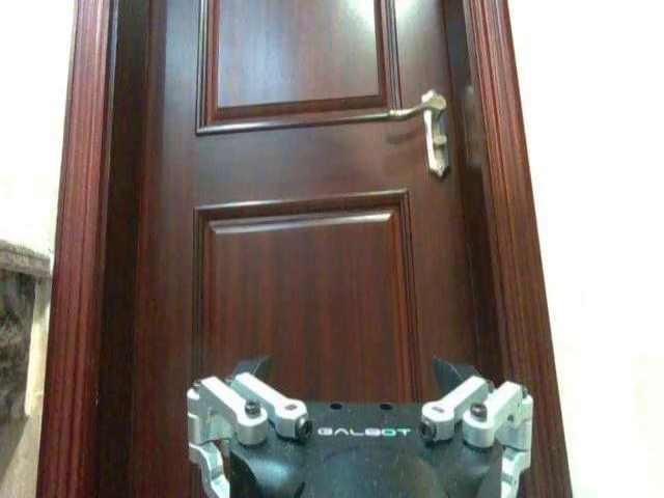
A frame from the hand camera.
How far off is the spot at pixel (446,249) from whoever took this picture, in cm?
69.8 cm.
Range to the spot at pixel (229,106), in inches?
29.6 in.
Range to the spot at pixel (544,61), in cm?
65.1 cm.
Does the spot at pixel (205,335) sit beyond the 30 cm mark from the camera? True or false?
True.
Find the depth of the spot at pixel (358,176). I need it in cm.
72.3 cm.
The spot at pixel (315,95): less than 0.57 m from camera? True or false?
False.
